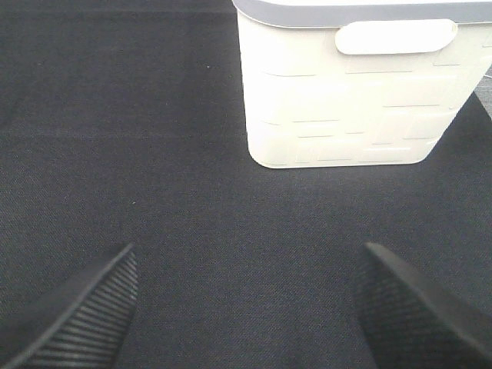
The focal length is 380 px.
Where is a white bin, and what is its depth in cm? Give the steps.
Pixel: (345, 100)
Opposite edges: (243, 84), (477, 84)
Size in pixels = 477 − 243 = 234 px
Real size ≈ 19.7 cm
Distance = focal length × real size ÷ size in pixels = 380 × 19.7 ÷ 234 = 32.0 cm
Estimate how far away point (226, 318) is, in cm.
32.6
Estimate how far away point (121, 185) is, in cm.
41.1
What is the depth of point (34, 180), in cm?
41.4
